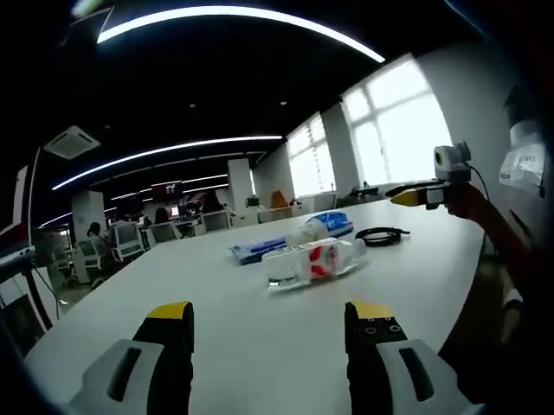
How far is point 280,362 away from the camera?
12.0 cm

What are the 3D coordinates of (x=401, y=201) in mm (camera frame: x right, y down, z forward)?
(212, -28, 252)

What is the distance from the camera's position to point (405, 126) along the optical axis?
1.778m

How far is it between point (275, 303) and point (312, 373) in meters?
0.127

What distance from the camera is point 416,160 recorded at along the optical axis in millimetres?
1770

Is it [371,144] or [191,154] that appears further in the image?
[191,154]

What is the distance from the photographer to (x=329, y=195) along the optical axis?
271.6 cm

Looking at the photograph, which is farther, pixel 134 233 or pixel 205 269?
pixel 134 233

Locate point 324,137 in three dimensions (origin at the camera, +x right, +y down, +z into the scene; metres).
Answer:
(1.031, -1.685, 3.424)

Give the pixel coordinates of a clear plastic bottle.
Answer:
[312, 261]

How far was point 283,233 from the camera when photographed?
716 millimetres

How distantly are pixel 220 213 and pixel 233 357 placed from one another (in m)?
2.685

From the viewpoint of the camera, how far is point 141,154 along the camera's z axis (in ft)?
10.420

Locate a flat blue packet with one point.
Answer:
[260, 251]

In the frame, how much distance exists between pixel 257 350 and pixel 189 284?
0.234 m

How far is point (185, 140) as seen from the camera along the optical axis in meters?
3.590

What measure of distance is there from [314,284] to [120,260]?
3.257 m

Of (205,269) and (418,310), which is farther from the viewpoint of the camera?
(205,269)

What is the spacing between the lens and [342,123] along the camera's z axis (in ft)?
9.222
